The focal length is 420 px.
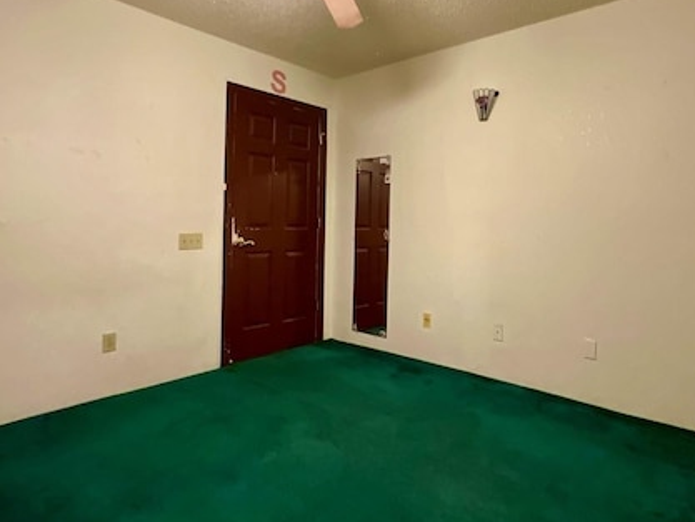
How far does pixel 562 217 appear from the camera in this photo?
2504mm

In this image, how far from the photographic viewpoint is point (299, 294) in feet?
12.9

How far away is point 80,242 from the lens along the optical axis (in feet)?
9.24

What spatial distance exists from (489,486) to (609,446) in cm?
74

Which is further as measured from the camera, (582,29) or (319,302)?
(319,302)

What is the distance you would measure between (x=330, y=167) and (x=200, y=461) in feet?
8.61

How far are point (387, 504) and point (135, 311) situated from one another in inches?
82.8

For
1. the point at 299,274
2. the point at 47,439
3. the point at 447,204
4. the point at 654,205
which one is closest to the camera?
the point at 654,205

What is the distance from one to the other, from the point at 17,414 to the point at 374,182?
277 cm

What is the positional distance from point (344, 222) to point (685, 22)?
9.69 feet

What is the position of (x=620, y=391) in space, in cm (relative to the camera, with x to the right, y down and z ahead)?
(163, 77, 234)

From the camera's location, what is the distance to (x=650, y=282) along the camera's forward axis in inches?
85.2

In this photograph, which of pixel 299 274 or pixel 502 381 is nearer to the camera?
pixel 502 381

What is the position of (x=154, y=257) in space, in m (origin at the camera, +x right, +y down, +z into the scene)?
(-1.27, -0.05, 3.11)

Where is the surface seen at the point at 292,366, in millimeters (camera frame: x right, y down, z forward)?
(-378, 785, 3445)

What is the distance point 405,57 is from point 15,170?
105 inches

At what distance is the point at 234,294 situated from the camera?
11.5 ft

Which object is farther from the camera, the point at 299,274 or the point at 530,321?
the point at 299,274

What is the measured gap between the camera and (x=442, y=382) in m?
2.98

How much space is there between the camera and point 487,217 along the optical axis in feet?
9.53

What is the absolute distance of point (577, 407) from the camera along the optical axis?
2.46m

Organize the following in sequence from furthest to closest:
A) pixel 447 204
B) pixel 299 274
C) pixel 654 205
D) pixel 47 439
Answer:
pixel 299 274 > pixel 447 204 > pixel 47 439 > pixel 654 205

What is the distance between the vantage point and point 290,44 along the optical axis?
3183mm
